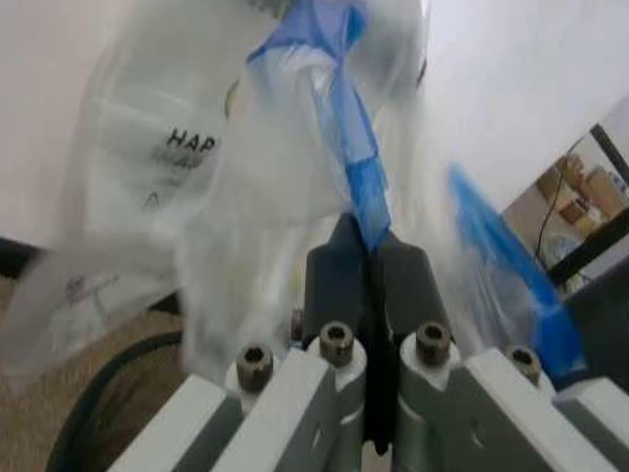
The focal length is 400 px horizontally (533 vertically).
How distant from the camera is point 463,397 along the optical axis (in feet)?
0.25

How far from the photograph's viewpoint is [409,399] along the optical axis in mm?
87

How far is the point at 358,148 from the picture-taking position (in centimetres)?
13.4

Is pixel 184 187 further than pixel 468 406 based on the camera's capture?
Yes

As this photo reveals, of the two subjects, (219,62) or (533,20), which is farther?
(533,20)

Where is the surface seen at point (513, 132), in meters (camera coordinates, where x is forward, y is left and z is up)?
(0.589, -0.297, 0.115)

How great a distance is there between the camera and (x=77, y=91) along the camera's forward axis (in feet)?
1.30

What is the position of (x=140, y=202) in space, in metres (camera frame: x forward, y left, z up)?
(0.432, 0.183, 0.027)

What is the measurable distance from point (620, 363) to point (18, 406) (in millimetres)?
854

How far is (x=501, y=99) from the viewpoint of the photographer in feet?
1.77

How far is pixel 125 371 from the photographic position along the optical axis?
0.33m

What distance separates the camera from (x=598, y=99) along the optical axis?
1.914 ft

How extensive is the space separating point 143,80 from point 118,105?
3.1cm

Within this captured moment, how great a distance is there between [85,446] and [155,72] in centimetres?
22.8

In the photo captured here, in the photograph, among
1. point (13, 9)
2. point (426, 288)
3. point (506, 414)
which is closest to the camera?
point (506, 414)

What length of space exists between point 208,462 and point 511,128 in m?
0.61

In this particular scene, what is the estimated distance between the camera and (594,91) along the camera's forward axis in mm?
571

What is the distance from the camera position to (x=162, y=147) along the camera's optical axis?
40.0 centimetres

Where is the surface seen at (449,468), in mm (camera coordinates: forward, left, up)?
(84, -28, -37)

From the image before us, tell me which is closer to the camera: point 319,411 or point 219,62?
point 319,411

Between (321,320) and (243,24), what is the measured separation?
0.31 meters

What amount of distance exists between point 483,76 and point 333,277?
19.03 inches

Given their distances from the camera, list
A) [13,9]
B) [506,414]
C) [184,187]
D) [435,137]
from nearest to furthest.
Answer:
[506,414]
[13,9]
[184,187]
[435,137]
